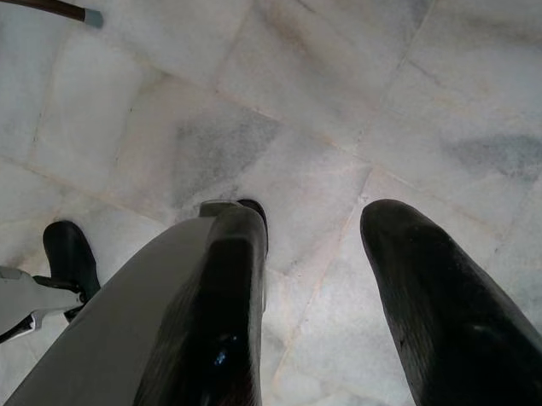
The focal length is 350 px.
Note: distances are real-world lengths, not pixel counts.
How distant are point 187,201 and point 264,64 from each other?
28.0 centimetres

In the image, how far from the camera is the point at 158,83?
1.994 ft

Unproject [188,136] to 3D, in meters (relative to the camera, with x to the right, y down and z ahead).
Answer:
(-0.148, -0.119, 0.616)

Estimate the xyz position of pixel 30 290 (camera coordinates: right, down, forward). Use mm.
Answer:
(-321, 117, 460)

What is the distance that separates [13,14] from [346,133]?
614 millimetres

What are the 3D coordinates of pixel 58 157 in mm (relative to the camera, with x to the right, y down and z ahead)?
(-383, -83, 619)

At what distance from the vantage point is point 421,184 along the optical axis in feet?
2.05

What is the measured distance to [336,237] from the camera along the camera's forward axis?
629 millimetres

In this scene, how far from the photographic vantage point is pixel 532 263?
2.106ft

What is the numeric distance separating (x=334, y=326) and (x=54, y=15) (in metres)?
0.74

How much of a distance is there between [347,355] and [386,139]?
0.40 meters

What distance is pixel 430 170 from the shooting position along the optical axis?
24.52 inches

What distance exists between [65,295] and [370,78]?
62.6 centimetres

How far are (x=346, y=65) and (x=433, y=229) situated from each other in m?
0.59

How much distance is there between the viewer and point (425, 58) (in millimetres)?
607

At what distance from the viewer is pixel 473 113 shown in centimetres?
61.7

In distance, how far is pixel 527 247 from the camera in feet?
2.10

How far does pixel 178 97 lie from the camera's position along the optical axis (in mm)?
610
